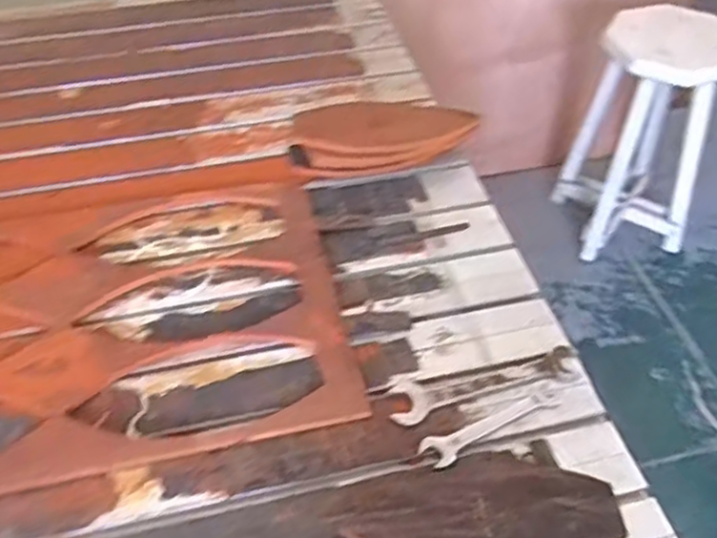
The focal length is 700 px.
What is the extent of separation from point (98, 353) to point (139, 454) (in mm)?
159

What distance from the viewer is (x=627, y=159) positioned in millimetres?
1949

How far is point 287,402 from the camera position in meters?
0.90

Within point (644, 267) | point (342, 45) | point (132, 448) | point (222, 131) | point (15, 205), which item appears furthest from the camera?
point (644, 267)

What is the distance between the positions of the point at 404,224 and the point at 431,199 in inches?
3.33

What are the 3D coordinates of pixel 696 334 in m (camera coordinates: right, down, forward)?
(0.902, 0.174, 1.880)

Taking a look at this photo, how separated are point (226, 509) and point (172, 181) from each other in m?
0.57

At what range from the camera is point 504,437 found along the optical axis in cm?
84.3

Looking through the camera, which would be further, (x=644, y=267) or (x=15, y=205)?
(x=644, y=267)

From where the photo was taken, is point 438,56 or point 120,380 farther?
point 438,56

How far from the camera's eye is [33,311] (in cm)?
98.0

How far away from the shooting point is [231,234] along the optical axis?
107.9 cm

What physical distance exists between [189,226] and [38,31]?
2.418ft

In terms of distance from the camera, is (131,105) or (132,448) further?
(131,105)

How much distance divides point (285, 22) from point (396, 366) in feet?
3.06

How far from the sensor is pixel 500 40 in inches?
84.52

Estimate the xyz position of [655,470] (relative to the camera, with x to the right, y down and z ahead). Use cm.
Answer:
(66.5, 45.2, 157.7)

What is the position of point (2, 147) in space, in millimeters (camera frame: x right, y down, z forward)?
(-626, -214, 1238)

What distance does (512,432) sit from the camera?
84.7cm

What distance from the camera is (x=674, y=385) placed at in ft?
5.73

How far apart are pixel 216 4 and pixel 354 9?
305 millimetres

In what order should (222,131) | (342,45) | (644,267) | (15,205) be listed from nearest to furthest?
1. (15,205)
2. (222,131)
3. (342,45)
4. (644,267)

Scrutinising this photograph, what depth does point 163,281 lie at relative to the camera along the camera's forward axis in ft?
3.36
